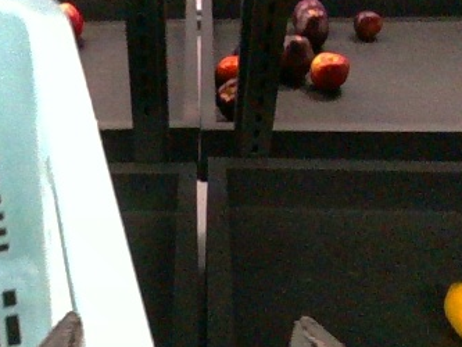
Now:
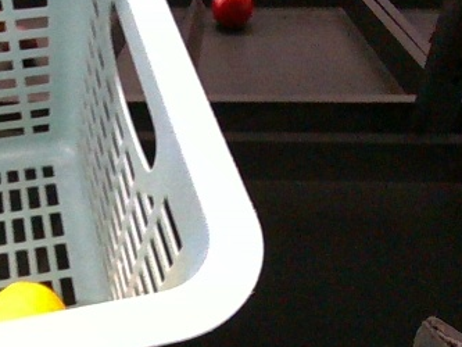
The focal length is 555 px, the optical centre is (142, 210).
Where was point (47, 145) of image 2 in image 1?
[8, 266]
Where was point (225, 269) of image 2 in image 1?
out of view
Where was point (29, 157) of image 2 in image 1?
out of view
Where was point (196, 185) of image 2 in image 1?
out of view
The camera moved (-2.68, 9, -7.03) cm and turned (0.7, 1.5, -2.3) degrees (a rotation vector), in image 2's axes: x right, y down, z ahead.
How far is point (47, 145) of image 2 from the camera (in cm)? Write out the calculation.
In image 1: (8, 266)
Lens distortion: small
Corrected for the turn = (8, 266) rotated by (-0.7, -1.5, 2.3) degrees = (-10, 267)
Shift in y = 267 - 145 = 122 px
Pixels from centre = 267 - 210 = 57 px
Depth = (focal length × move down - pixels from centre × move ahead) / shift = (555 × 9 - 57 × (-7.03)) / 122 = (4995 - (-400.71)) / 122 = 5395.71 / 122 = 44.2 cm
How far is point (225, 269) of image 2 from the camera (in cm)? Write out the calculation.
In image 1: out of view, so can't triangulate
Depth by eye ≈ 17.2 cm
